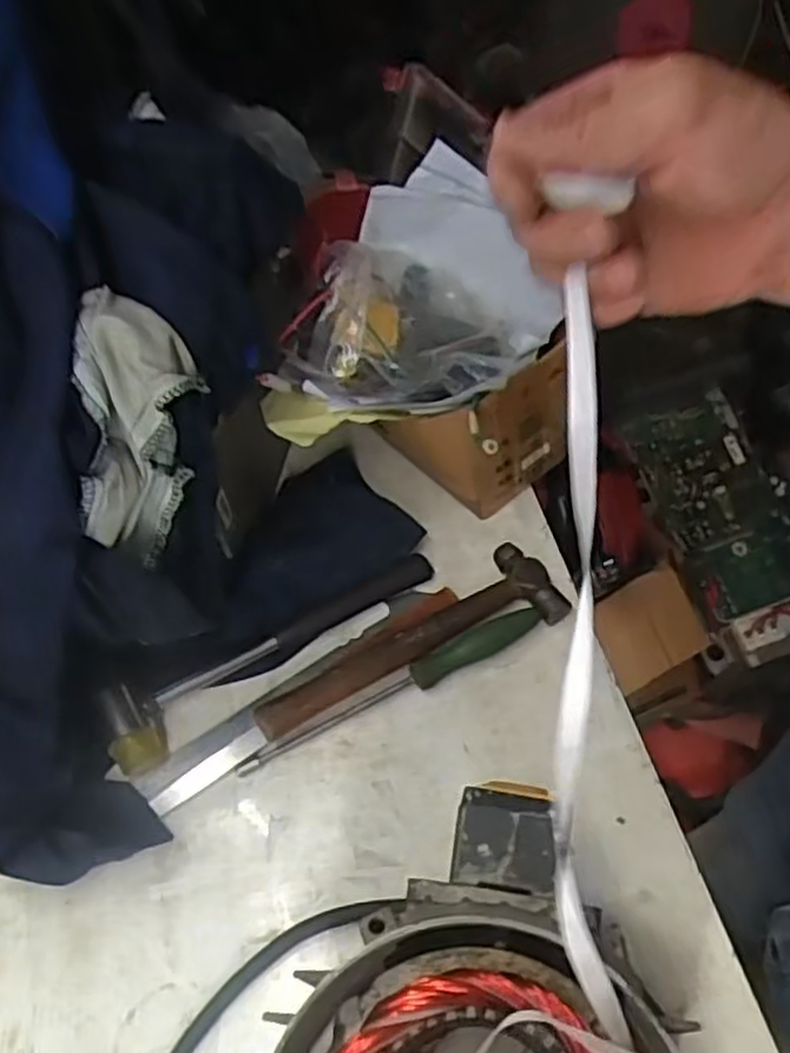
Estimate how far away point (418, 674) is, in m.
0.57
